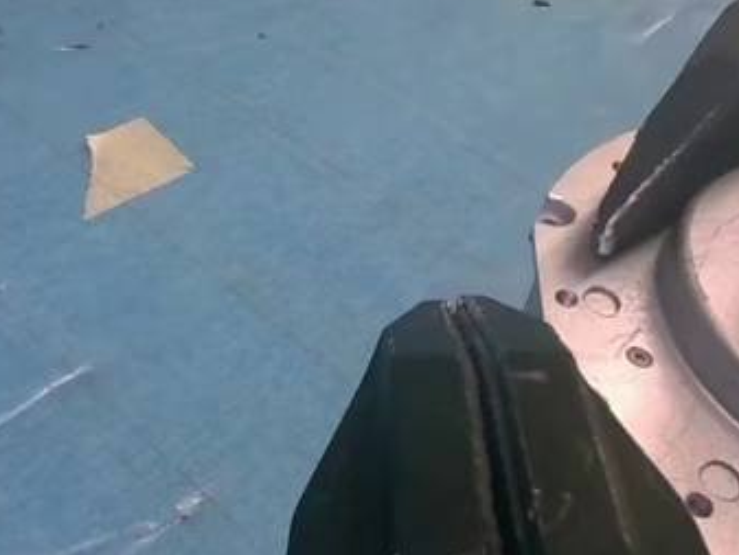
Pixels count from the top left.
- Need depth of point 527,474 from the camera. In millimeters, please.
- Roughly 66 mm
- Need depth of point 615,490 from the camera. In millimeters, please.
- Roughly 66 mm
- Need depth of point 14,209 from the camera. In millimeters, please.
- Roughly 183 mm
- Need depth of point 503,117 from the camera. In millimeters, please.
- Roughly 236 mm
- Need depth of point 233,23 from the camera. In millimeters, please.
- Roughly 253 mm
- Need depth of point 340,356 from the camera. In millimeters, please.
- Roughly 166 mm
